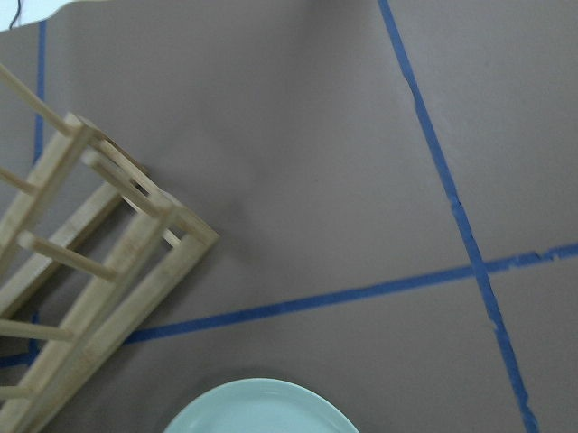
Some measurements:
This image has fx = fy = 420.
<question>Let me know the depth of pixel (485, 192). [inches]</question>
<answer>15.8 in.</answer>
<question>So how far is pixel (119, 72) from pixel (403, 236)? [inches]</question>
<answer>14.9 in.</answer>
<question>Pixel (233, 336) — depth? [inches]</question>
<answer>15.1 in.</answer>
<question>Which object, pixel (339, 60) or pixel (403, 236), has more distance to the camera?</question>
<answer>Pixel (339, 60).</answer>
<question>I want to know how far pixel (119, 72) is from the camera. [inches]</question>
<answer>19.7 in.</answer>
